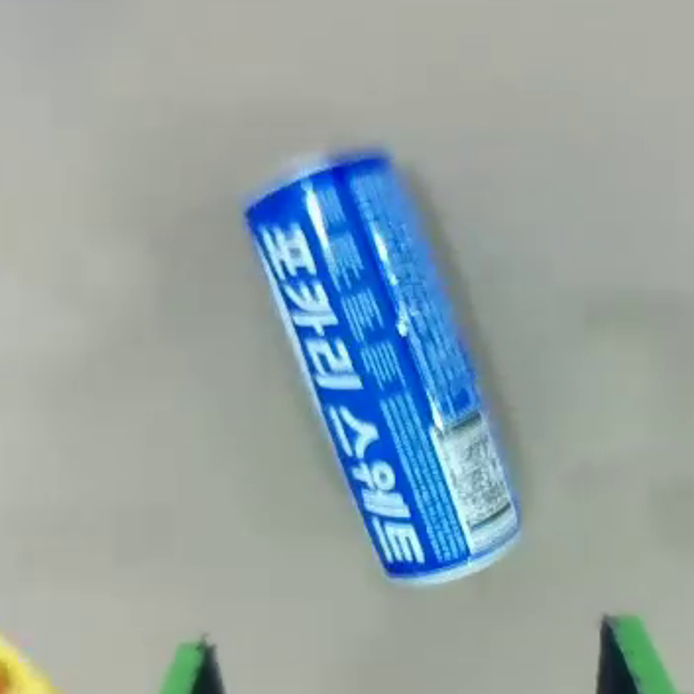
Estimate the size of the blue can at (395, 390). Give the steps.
True size ~ 13.2 cm
Opposite edges: (311, 163), (463, 574)
Size in pixels = sqrt((463 - 311)**2 + (574 - 163)**2) = 438 px
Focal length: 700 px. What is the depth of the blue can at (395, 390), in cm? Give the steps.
Distance from the camera = focal length * true size / size in pixels = 700 * 13.2 / 438 = 21.1 cm
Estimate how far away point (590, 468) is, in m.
0.26
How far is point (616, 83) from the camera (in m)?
0.23
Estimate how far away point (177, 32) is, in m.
0.24
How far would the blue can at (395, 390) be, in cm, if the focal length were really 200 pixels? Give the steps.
Distance from the camera = focal length * true size / size in pixels = 200 * 13.2 / 438 = 6.0 cm
